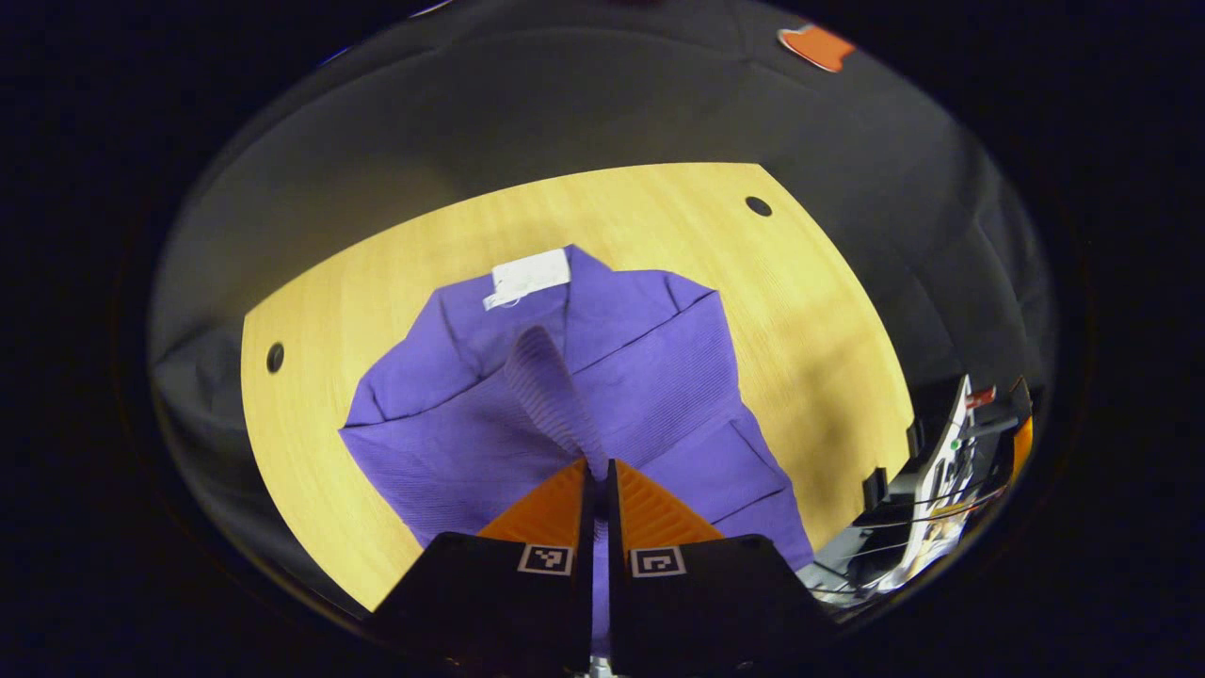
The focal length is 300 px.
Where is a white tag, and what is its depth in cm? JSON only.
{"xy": [530, 276], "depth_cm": 34.7}
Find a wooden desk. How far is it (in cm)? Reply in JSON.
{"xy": [828, 311], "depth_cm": 38.8}
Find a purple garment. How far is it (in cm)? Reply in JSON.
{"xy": [650, 376], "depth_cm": 31.5}
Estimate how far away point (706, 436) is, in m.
0.295
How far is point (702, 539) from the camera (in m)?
0.074
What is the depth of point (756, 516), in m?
0.276
